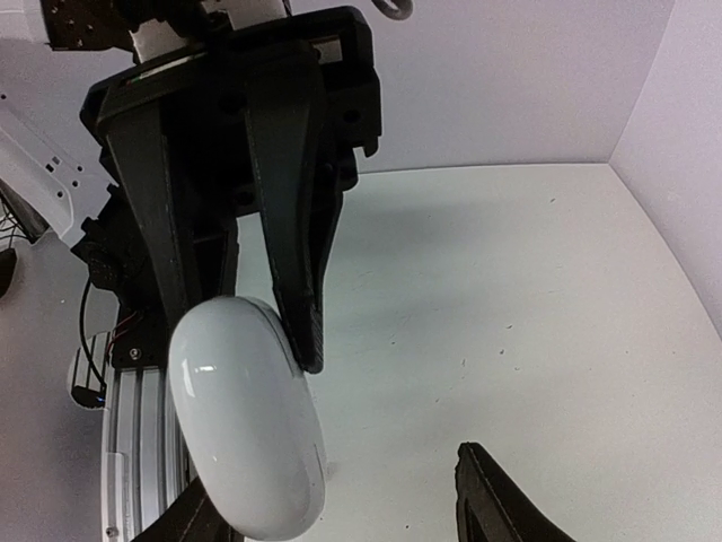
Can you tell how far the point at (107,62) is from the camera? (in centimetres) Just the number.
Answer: 37.1
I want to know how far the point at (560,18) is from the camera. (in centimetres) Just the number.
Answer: 40.1
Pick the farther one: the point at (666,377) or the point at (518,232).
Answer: point at (518,232)
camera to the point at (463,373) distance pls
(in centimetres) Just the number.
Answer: 39.4
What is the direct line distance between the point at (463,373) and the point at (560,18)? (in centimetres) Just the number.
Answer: 48.4
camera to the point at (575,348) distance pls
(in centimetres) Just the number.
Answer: 40.7
